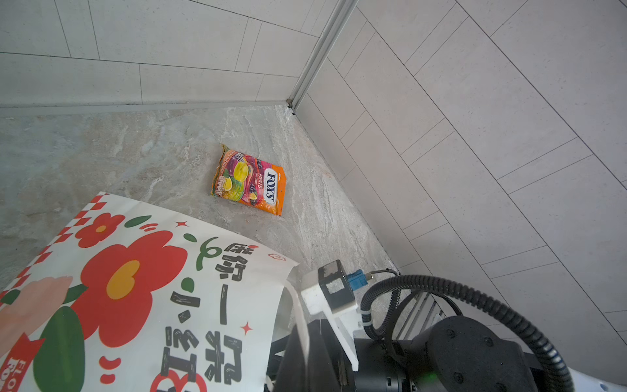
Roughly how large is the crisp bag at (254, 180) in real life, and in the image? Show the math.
Real span ≈ 16.6 cm
Opposite edges: (216, 169), (284, 190)
Span in the image = √((284 - 216)² + (190 - 169)²) = 71 px
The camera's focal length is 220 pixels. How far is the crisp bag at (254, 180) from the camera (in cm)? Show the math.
Depth = focal length · real span / span in the image = 220 · 16.6 / 71 = 51.4 cm
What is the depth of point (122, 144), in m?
0.42
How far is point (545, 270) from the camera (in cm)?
48.1
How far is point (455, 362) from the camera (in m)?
0.17
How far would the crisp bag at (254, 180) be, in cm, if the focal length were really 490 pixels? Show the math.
Depth = focal length · real span / span in the image = 490 · 16.6 / 71 = 114.6 cm
